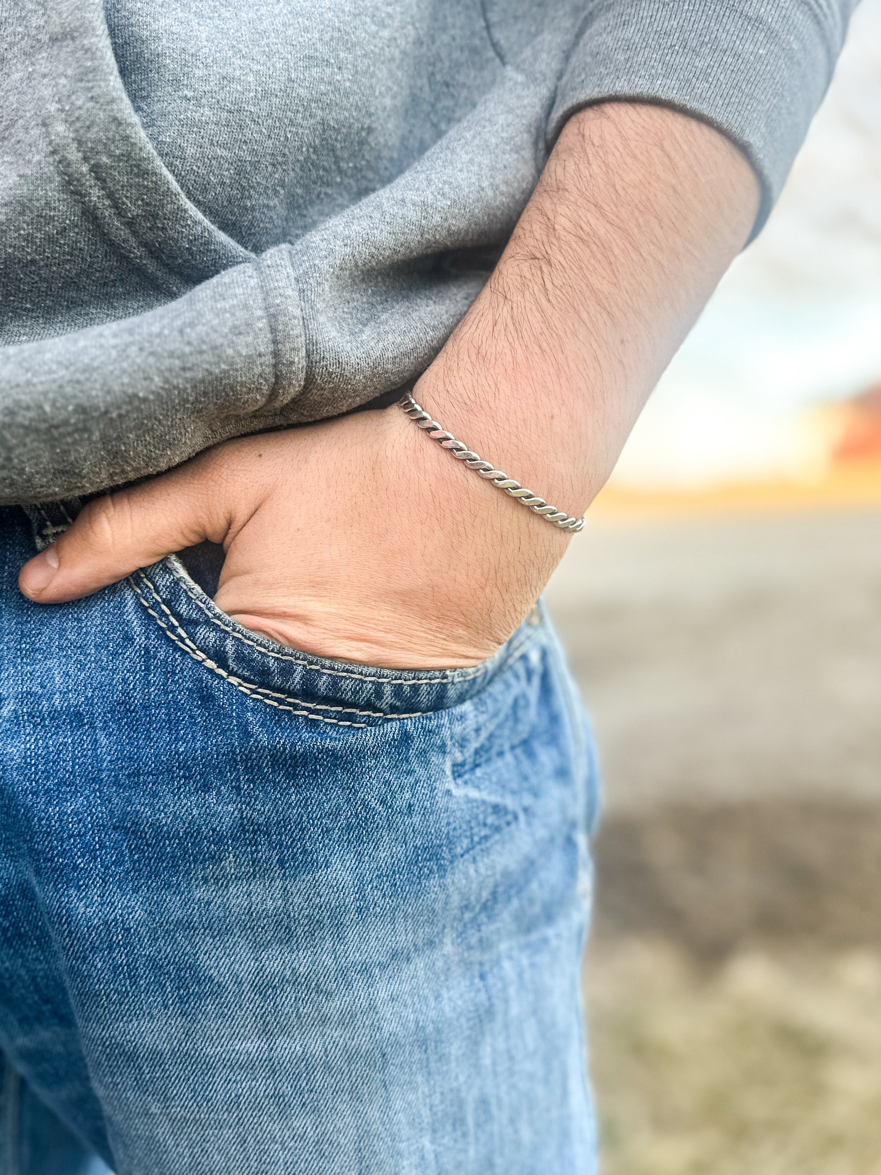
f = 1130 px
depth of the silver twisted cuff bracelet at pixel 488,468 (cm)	32.1
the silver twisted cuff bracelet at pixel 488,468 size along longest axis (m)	0.063
